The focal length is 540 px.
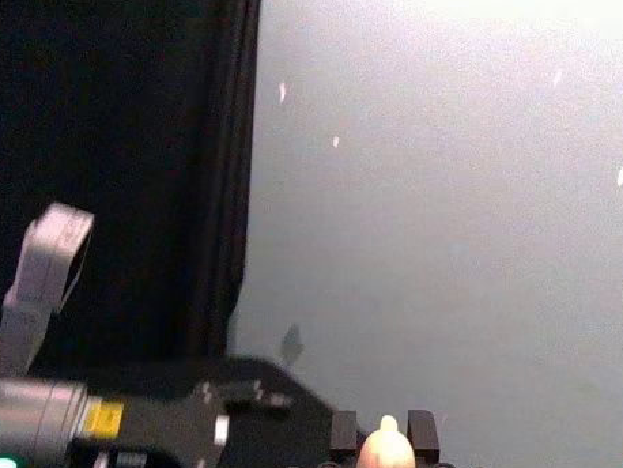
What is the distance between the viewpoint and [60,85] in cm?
88.8

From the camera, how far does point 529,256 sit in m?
0.488

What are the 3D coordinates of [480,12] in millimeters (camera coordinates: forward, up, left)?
(558, 233, -178)

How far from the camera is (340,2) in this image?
780 millimetres

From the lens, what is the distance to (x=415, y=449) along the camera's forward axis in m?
0.138

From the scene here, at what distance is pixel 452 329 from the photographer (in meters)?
0.566

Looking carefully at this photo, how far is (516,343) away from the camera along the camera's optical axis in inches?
19.50

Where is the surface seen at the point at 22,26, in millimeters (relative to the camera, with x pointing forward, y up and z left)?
(860, 313, 435)

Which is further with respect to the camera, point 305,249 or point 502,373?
point 305,249

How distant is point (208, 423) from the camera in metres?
0.375

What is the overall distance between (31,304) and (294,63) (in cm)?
68.5

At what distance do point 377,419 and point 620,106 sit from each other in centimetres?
44.8

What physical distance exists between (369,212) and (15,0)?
628 millimetres

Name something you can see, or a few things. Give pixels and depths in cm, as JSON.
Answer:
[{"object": "bear-head knob", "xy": [386, 459], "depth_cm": 13.1}]

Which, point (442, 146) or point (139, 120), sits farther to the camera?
point (139, 120)

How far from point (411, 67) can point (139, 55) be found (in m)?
0.507

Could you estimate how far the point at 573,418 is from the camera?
1.444 feet

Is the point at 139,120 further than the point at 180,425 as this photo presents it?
Yes
